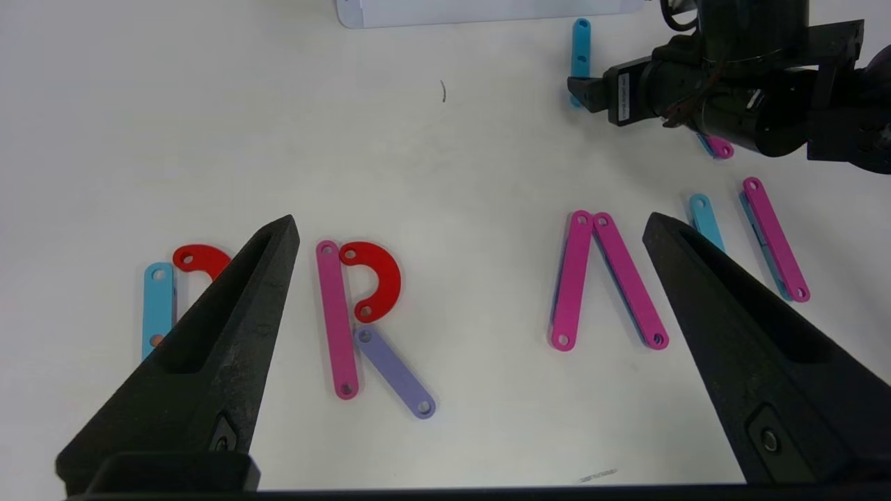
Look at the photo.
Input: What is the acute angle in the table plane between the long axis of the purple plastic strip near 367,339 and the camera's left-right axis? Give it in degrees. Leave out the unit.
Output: 48
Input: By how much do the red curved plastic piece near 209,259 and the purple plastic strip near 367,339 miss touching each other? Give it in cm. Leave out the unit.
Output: 11.7
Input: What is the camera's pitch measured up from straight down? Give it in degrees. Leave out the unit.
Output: 23
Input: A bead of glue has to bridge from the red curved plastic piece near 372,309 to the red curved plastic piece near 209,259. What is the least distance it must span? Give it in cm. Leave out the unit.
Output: 8.7
